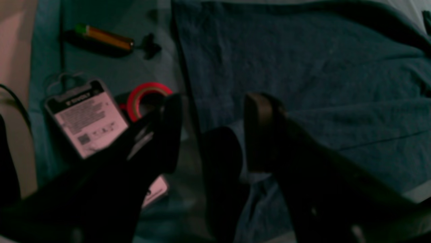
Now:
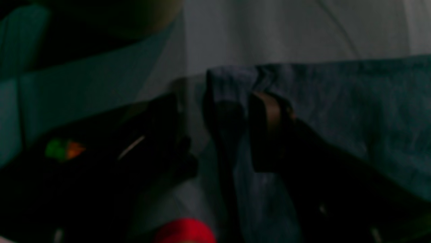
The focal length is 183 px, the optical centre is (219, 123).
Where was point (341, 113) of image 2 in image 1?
[256, 35]
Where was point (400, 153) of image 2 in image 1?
[300, 63]
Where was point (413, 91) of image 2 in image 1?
[306, 25]
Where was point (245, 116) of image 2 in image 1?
[193, 30]
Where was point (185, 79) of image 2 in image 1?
[156, 7]
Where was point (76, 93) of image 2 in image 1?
[93, 11]
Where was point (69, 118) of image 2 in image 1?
[88, 23]
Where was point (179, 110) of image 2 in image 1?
[153, 24]
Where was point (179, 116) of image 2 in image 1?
[153, 27]
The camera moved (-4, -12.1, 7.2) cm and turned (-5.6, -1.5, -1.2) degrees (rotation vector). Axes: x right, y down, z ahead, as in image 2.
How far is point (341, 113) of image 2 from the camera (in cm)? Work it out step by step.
In image 1: (256, 35)
Lens distortion: small
With the camera's turn undone = (256, 35) rotated by (5.6, 1.5, 1.2) degrees = (265, 12)
Parallax in y = 12 − 113 = -101 px
Pixels from centre = 12 − 123 = -111 px
Depth = (focal length × move down − pixels from centre × move ahead) ÷ parallax = (183 × (-12.1) − (-111) × 7.2) ÷ (-101) = (-2214.3 − (-799.2)) ÷ (-101) = -1415.1 ÷ (-101) = 14.0 cm
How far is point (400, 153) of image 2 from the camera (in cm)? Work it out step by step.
In image 1: (300, 63)
Lens distortion: small
With the camera's turn undone = (300, 63) rotated by (5.6, 1.5, 1.2) degrees = (311, 43)
Parallax in y = 43 − 153 = -110 px
Pixels from centre = 43 − 123 = -80 px
Depth = (focal length × move down − pixels from centre × move ahead) ÷ parallax = (183 × (-12.1) − (-80) × 7.2) ÷ (-110) = (-2214.3 − (-576)) ÷ (-110) = -1638.3 ÷ (-110) = 14.9 cm
